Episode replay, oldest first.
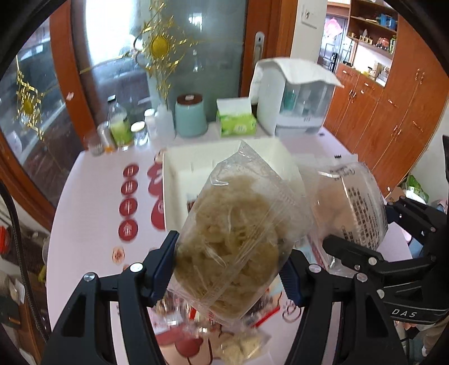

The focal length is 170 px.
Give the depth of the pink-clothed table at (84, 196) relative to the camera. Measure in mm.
The camera is 403 mm from the pink-clothed table at (84, 196).

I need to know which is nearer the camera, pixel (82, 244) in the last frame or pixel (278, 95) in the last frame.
It looks like pixel (82, 244) in the last frame is nearer.

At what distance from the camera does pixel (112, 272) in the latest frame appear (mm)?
It's about 289 mm away.

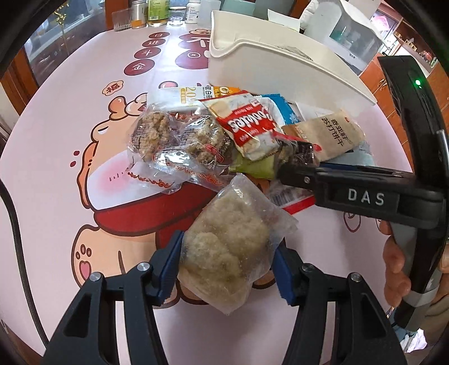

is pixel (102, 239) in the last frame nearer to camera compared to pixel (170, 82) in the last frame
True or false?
True.

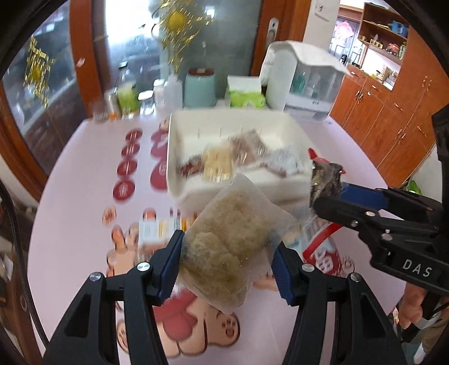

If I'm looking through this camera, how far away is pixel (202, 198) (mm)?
It's roughly 269 mm from the lens.

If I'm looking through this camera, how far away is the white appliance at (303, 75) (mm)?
I'd estimate 426 mm.

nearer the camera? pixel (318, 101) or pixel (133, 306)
Pixel (133, 306) is closer.

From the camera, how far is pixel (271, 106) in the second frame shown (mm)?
It's roughly 190 mm from the lens.

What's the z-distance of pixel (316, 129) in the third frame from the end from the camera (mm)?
590 mm or so.

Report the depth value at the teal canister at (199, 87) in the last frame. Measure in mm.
That's 477 mm.

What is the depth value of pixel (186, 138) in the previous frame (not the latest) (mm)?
Around 141 mm.

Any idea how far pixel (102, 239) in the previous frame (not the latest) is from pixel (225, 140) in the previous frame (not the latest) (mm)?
It's about 139 mm.

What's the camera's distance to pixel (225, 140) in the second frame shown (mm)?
Close to 140 mm.

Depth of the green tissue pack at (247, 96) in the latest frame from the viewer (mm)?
The green tissue pack at (247, 96) in the latest frame sits about 519 mm away.

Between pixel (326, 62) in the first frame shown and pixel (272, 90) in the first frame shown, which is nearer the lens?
The nearer one is pixel (272, 90) in the first frame shown.

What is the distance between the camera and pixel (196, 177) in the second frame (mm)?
Pixel (196, 177) in the second frame sits about 138 mm away.

